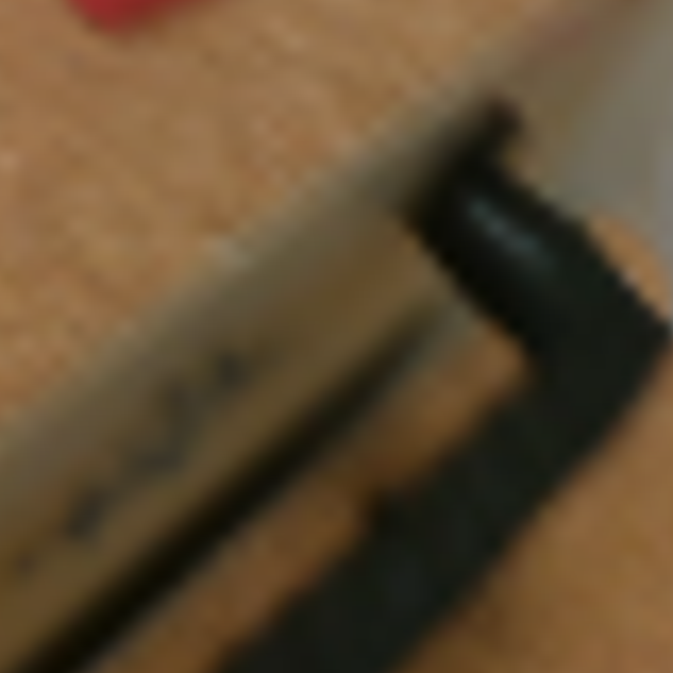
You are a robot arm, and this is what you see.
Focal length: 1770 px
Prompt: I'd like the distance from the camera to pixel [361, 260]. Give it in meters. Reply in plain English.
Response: Measured from the camera, pixel [361, 260] is 0.443 meters away.

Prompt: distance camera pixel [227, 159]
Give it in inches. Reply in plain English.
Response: The range from the camera to pixel [227, 159] is 13.4 inches.

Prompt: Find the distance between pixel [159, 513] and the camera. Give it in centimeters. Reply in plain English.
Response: The range from the camera to pixel [159, 513] is 49.8 centimeters.

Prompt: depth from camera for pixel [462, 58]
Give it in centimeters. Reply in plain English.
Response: Measured from the camera, pixel [462, 58] is 37.2 centimeters away.

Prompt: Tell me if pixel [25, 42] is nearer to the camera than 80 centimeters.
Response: yes

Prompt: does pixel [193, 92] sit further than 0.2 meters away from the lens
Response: yes

